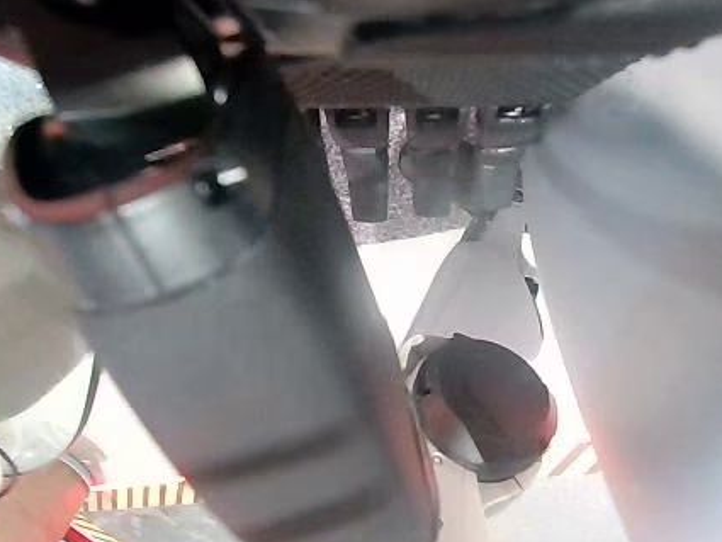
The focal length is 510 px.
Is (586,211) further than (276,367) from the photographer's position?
Yes

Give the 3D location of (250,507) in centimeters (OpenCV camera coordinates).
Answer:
(-1.8, 3.8, 8.5)

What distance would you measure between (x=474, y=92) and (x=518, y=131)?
1.42 inches

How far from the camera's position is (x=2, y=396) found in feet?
1.388

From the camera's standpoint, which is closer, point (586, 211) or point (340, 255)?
point (340, 255)

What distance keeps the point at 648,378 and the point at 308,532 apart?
77mm

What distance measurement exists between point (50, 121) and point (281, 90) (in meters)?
0.027

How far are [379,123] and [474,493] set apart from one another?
23.0 cm

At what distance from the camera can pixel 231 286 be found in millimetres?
62

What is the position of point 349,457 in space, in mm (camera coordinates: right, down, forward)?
(-2, 29, 82)

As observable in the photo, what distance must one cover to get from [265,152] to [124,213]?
0.057 feet

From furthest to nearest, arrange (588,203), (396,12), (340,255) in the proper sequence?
(588,203) > (340,255) > (396,12)

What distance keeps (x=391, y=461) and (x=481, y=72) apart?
0.063m

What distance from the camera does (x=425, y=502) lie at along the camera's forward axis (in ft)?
0.331

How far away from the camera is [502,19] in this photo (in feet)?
0.176

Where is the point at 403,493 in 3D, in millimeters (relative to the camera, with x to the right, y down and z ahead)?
(7, 39, 92)

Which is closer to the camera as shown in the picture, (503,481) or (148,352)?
(148,352)

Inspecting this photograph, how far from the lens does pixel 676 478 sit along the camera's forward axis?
10.3 centimetres

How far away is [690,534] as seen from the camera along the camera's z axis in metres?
0.102

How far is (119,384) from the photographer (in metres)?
0.070

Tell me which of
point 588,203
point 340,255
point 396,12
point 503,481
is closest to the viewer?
point 396,12

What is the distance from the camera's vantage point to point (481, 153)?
0.112 m

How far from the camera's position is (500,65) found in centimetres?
6.1
